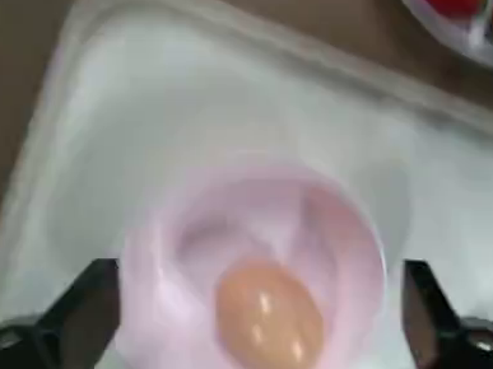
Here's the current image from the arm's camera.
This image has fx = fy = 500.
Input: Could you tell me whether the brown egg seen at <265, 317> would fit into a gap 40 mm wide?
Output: No
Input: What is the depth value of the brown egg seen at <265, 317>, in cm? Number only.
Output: 22.6
